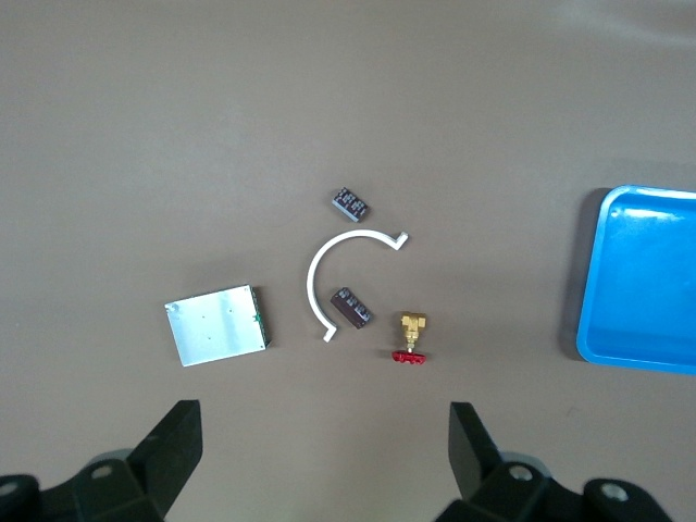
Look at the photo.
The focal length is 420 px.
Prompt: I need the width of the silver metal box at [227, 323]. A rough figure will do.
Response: 131 mm wide.

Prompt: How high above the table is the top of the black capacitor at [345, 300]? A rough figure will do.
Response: Its top is 29 mm up.

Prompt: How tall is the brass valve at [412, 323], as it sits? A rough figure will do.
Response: It's 29 mm tall.

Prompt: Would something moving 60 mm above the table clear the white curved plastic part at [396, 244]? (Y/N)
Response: Y.

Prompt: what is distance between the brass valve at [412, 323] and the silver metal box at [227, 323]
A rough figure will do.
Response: The distance is about 272 mm.

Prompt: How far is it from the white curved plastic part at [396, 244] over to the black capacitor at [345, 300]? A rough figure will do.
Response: roughly 111 mm

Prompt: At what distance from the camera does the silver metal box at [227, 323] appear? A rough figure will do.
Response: Around 617 mm.

